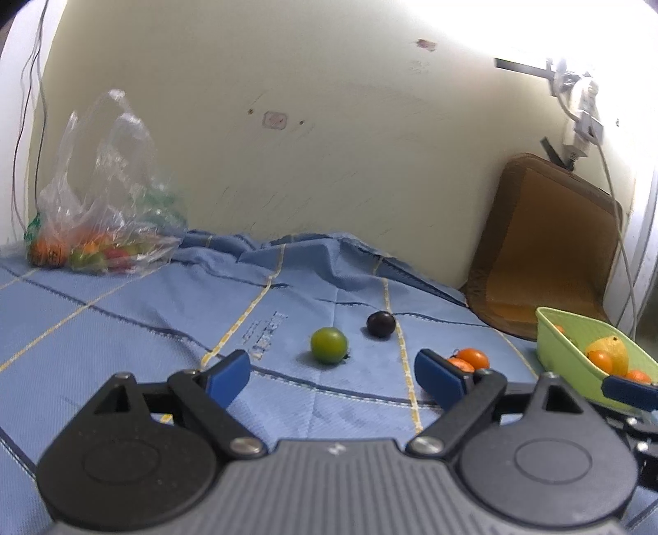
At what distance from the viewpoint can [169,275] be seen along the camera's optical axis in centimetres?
33.6

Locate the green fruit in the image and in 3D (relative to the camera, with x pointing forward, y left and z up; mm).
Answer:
(328, 345), at (239, 6, -49)

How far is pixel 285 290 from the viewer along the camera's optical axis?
0.37 metres

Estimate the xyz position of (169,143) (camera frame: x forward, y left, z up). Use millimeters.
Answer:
(399, 267, 222)

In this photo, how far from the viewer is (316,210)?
1.483 feet

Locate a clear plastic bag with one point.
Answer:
(103, 214)

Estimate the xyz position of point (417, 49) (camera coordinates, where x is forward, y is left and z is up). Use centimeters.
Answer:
(35.6, -12.3, 35.7)

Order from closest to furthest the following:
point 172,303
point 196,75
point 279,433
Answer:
point 279,433
point 172,303
point 196,75

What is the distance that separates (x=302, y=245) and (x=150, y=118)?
338mm

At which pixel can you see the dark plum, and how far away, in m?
[381,323], 0.302 m

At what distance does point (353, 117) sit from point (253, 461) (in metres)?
0.45

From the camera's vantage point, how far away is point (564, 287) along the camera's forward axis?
483mm

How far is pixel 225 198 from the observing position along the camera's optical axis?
0.44 m

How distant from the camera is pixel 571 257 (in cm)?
45.9

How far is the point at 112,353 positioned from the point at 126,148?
25.1 cm

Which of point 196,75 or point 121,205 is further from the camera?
point 196,75

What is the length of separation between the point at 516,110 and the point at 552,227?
0.21m

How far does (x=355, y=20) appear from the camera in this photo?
337mm

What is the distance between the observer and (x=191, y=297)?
302 mm
